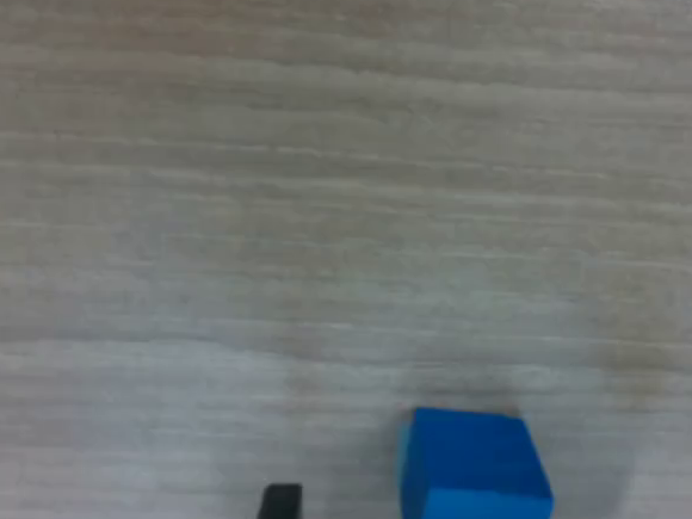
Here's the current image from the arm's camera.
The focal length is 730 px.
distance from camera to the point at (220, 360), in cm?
Around 15.8 centimetres.
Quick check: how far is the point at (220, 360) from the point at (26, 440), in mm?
Around 49 millimetres, point to point.
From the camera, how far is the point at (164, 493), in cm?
Looks like 17.3 centimetres.
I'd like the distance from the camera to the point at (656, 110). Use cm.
The depth is 13.5 centimetres.
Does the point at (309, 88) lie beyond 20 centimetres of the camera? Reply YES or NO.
NO
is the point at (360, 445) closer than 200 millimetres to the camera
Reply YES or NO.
YES
